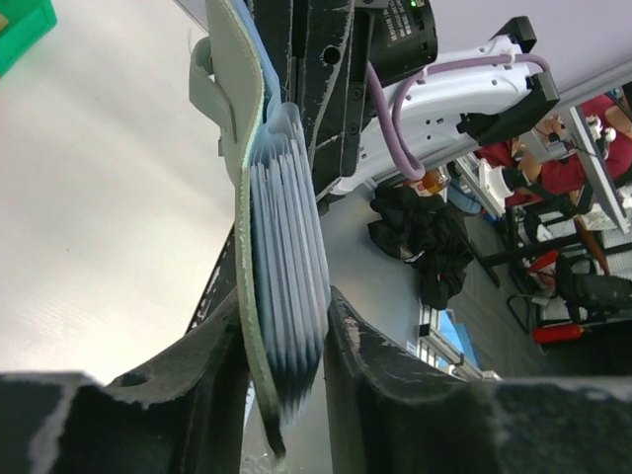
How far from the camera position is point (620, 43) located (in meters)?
0.710

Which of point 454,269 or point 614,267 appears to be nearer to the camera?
point 454,269

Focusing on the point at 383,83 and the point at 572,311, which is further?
the point at 572,311

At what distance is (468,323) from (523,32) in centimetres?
284.3

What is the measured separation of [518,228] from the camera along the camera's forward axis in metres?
4.312

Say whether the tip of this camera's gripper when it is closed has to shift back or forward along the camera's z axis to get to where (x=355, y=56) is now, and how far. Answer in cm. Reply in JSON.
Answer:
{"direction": "forward", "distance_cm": 8.0}

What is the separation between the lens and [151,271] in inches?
20.68

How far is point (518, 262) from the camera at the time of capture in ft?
13.482

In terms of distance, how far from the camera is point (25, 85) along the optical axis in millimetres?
474

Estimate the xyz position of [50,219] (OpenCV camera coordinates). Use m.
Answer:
(-0.293, -0.019, 0.453)

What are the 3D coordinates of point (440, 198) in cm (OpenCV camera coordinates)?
(29.6, -9.0, 103.7)

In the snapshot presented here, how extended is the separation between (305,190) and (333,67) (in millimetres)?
94

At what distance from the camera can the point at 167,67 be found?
0.646 metres

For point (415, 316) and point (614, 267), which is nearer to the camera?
point (415, 316)

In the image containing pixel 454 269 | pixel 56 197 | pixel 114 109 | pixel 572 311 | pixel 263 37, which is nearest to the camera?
pixel 263 37

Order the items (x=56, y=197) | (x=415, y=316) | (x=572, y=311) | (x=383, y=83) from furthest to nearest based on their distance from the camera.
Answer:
(x=572, y=311), (x=415, y=316), (x=56, y=197), (x=383, y=83)

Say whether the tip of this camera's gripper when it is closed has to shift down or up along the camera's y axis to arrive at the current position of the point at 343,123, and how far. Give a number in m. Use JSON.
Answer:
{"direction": "up", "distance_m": 0.078}

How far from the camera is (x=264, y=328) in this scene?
106 mm

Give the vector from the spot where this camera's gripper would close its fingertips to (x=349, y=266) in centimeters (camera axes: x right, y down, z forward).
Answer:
(7.4, 3.7, 68.6)

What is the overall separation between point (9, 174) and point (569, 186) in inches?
61.51

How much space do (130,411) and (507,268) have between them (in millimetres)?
4389

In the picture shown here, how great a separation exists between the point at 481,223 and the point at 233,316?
406.8 centimetres

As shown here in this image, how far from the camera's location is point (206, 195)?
629 mm

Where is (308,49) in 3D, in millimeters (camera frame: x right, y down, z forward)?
(-4, -84, 191)

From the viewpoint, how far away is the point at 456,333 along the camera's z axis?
2.412 meters

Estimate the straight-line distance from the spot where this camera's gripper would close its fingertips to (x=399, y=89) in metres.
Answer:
0.276

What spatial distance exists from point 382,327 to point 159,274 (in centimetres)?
47.9
